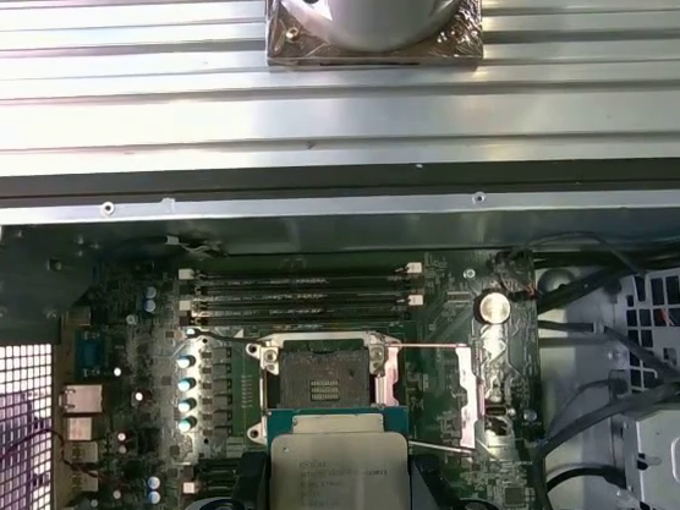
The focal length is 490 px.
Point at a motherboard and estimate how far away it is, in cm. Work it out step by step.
Location: (184, 354)
Edges: (65, 387), (539, 387)
Size in pixels = 539 - 65 = 474 px
Actual size ≈ 30.1 cm
Distance from the camera = focal length * actual size / size in pixels = 490 * 30.1 / 474 = 31.1 cm
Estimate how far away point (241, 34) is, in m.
0.36
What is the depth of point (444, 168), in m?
0.18
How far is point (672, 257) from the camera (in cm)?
29.5
